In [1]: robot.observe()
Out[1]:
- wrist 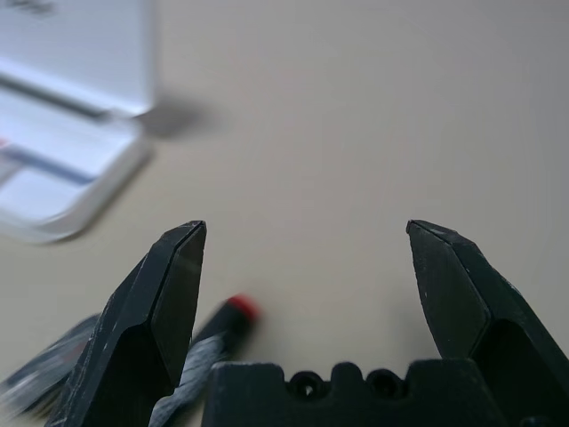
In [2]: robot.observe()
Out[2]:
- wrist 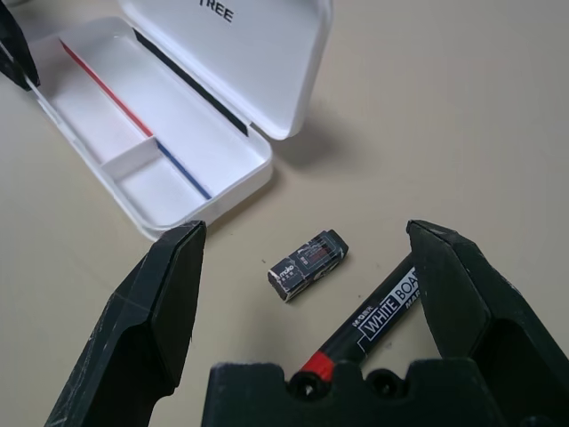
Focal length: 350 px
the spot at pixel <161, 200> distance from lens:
198 mm
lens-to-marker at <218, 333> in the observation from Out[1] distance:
150 mm
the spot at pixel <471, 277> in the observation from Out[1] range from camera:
86 mm
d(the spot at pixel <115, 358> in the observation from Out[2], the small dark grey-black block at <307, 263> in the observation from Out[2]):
116 mm
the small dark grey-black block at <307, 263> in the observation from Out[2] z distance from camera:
176 mm
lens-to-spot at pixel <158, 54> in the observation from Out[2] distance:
257 mm
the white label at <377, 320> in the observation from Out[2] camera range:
162 mm
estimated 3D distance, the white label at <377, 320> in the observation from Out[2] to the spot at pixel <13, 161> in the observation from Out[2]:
234 mm
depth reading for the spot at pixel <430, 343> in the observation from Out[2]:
166 mm
